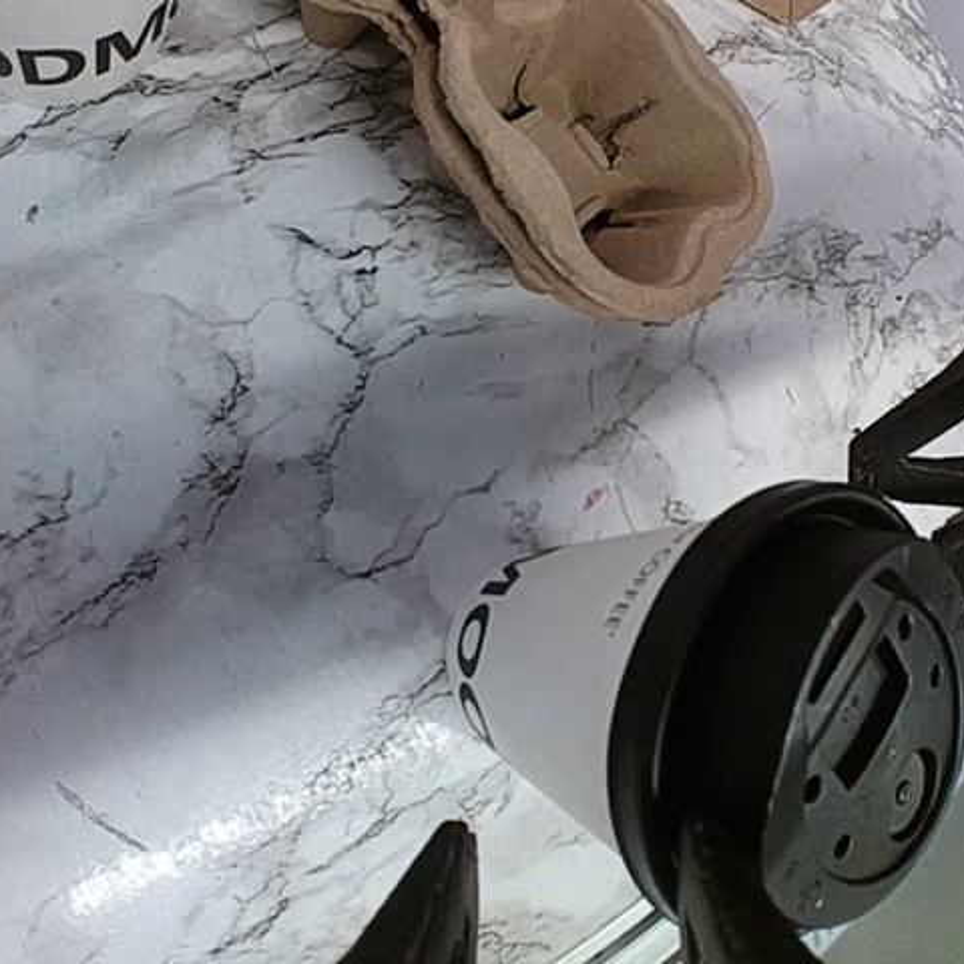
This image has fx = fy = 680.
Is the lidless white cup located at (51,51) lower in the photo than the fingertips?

No

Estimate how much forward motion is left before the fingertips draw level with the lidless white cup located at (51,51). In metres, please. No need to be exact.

Approximately 0.08 metres

